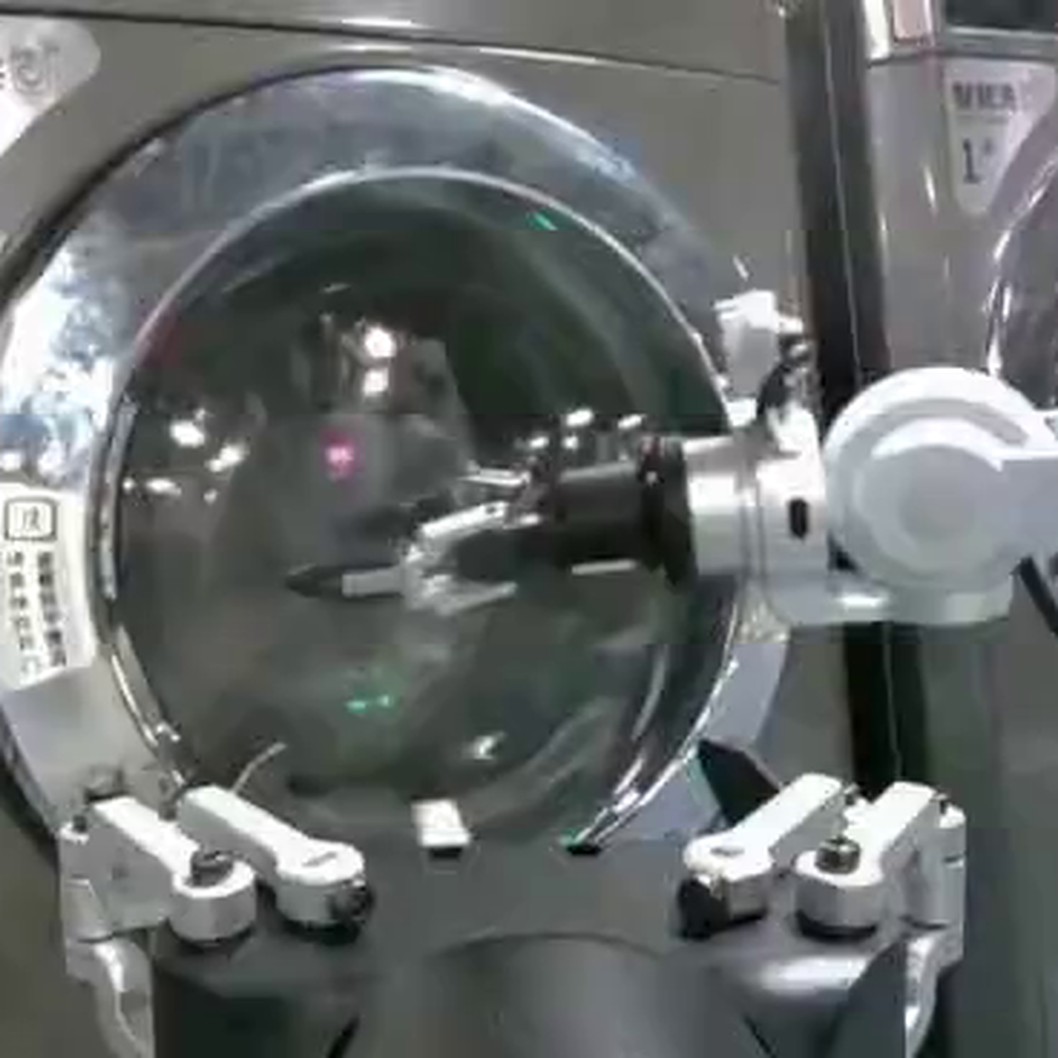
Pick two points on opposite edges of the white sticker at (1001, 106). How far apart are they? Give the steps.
Actual size ≈ 9.9 cm
Edges: (1001, 61), (1001, 182)
Apparent size = 182 − 61 = 121 px
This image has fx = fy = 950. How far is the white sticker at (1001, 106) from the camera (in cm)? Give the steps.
Distance from the camera = focal length × actual size / apparent size = 950 × 9.9 / 121 = 77.7 cm
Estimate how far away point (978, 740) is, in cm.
76.5
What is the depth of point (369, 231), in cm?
58.0
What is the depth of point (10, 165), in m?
0.50
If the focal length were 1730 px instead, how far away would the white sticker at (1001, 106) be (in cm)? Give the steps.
Distance from the camera = focal length × actual size / apparent size = 1730 × 9.9 / 121 = 141.5 cm
